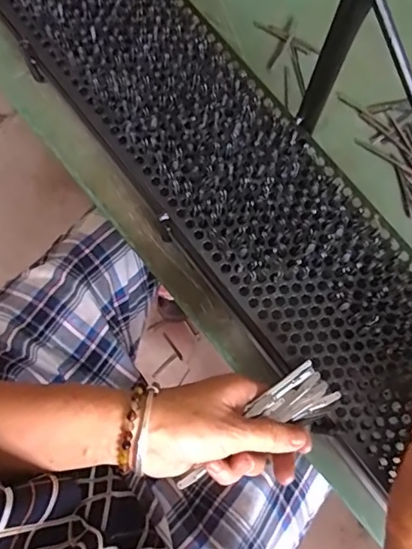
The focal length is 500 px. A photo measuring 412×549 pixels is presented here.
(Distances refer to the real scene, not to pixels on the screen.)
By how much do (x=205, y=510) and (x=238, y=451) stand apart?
0.567ft

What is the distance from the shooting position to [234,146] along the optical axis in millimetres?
419

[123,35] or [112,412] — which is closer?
[112,412]

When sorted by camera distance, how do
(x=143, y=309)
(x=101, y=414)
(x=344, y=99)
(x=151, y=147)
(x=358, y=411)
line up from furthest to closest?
(x=143, y=309)
(x=344, y=99)
(x=151, y=147)
(x=358, y=411)
(x=101, y=414)

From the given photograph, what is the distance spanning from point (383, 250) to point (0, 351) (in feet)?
1.197

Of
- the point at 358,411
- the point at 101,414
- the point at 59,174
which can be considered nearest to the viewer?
the point at 101,414

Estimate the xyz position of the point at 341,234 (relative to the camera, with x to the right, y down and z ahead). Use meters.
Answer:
(0.110, -0.032, 0.402)

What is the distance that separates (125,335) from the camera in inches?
21.67

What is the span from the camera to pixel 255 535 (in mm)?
456

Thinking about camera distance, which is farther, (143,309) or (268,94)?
(143,309)

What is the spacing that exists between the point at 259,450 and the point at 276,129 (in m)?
0.257

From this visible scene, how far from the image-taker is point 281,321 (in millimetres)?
392

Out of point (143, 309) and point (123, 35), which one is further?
point (143, 309)

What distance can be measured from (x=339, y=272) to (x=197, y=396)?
0.513ft

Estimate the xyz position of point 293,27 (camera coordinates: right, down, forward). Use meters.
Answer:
(0.095, -0.267, 0.545)

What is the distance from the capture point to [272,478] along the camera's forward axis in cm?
48.4

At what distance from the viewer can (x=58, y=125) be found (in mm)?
516

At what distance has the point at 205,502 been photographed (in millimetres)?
466

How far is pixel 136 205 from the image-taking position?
49.5 centimetres

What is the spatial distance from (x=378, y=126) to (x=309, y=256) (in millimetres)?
203

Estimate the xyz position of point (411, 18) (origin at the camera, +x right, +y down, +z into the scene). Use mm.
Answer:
(229, -284, 556)

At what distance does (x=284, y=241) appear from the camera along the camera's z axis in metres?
0.401

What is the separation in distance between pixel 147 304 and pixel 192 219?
195mm
